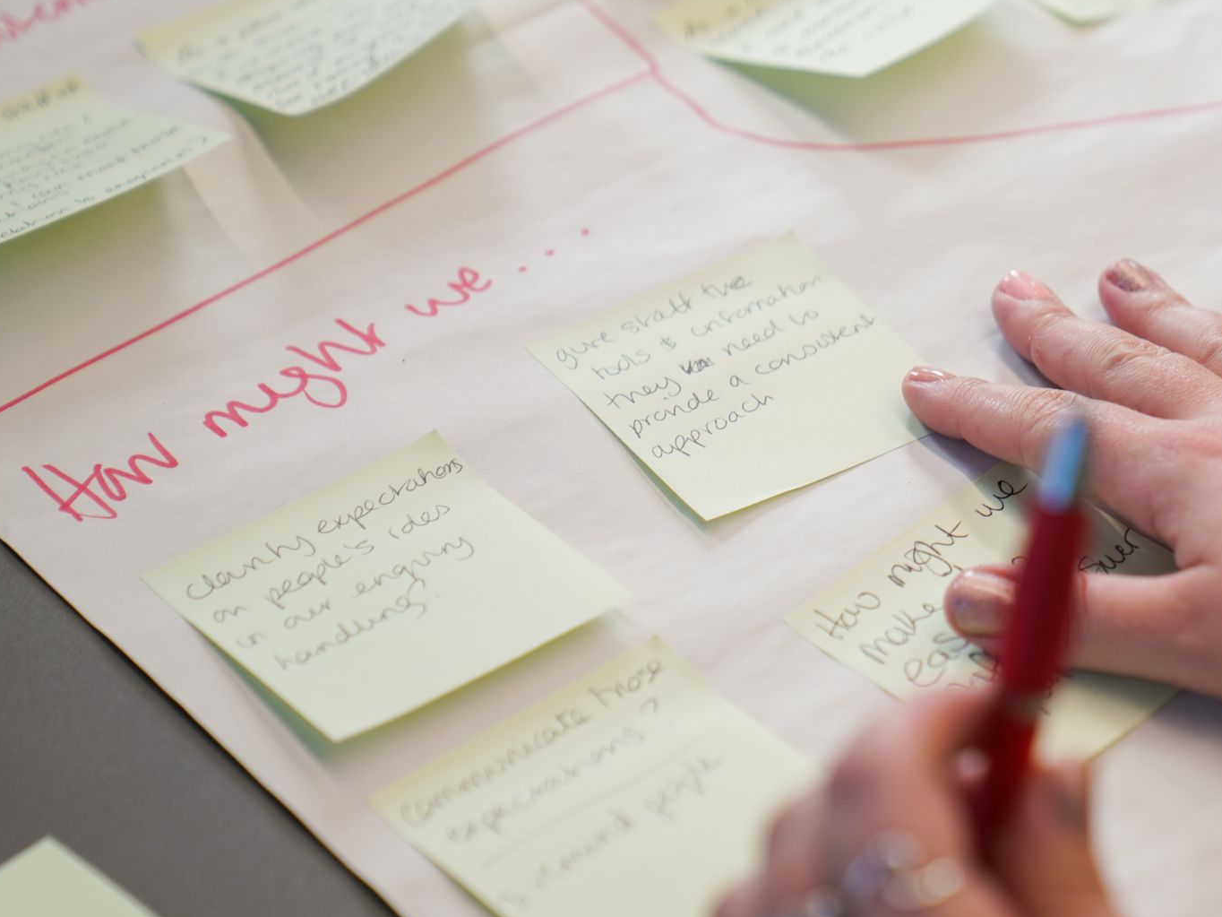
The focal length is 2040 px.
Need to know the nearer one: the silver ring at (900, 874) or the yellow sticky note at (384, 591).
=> The nearer one is the silver ring.
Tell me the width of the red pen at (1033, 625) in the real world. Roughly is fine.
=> 1 cm, roughly.
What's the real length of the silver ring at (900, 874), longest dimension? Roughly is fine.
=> Somewhere around 2 cm.
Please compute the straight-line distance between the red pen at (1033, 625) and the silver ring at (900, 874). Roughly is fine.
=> Around 4 cm.
